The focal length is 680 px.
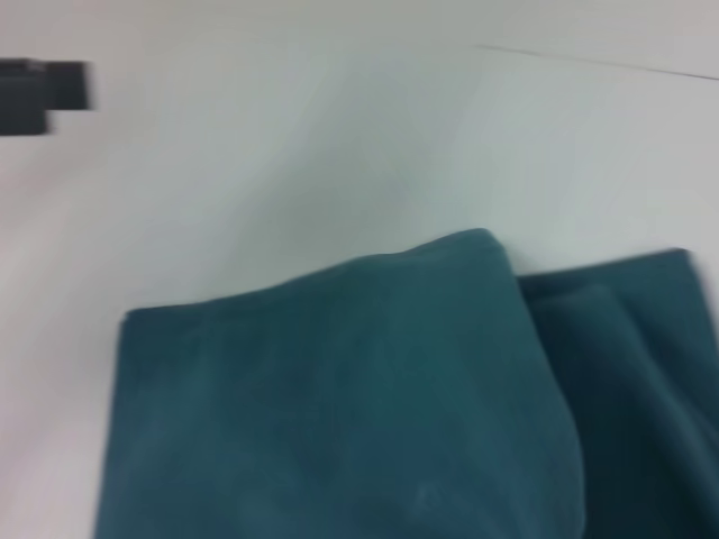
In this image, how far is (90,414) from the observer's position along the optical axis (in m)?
0.363

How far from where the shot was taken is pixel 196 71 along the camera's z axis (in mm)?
531

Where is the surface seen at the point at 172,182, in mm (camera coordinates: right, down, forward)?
(-131, -61, 461)

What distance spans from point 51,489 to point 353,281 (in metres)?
0.185

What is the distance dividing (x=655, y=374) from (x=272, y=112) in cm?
30.7

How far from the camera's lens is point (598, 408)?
0.313 metres

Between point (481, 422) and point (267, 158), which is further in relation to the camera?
point (267, 158)

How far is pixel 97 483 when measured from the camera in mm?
339

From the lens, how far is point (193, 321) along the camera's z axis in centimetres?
38.6

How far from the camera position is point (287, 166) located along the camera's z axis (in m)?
0.448

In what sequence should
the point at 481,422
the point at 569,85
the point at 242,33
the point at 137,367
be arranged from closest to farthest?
the point at 481,422 < the point at 137,367 < the point at 569,85 < the point at 242,33

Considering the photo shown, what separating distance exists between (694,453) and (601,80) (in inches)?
9.72

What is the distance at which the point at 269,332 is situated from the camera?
0.371 metres

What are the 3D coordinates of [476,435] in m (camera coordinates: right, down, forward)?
(0.051, 0.075, 0.314)

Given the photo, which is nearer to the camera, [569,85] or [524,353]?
[524,353]

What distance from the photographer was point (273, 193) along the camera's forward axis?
1.426 ft

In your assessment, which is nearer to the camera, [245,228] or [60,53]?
[245,228]

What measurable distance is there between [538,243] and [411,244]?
0.230ft

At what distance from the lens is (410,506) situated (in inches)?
11.92

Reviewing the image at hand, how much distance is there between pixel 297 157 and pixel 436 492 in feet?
0.788

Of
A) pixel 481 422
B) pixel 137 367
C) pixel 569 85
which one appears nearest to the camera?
pixel 481 422

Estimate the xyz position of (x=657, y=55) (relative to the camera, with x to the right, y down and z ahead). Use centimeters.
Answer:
(18.6, -13.9, 43.8)

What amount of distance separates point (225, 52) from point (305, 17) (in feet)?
0.227
